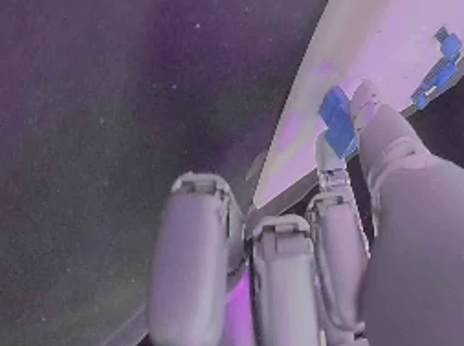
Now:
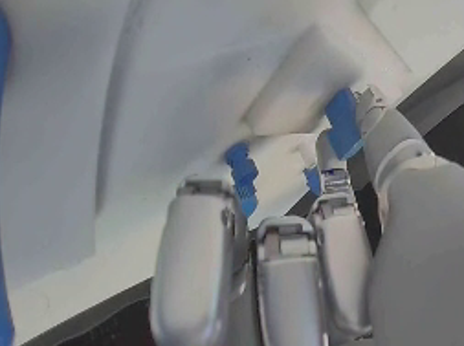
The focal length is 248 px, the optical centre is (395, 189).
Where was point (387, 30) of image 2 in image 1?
out of view
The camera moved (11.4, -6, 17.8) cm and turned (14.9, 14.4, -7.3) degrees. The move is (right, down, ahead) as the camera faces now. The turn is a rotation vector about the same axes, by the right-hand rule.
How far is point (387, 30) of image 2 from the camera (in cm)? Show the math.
Match in image 1: out of view, so can't triangulate
Estimated depth ≈ 10.7 cm
